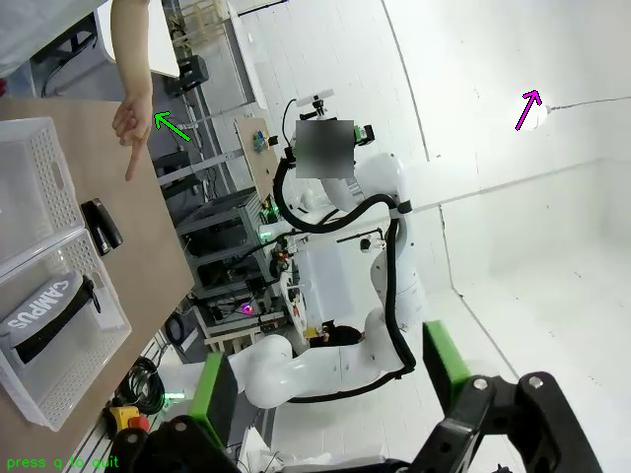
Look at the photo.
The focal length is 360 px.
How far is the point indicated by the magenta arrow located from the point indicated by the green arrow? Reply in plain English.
About 14.6ft apart.
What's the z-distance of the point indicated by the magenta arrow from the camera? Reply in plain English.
12.4ft, roughly.
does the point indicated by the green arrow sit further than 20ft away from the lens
No
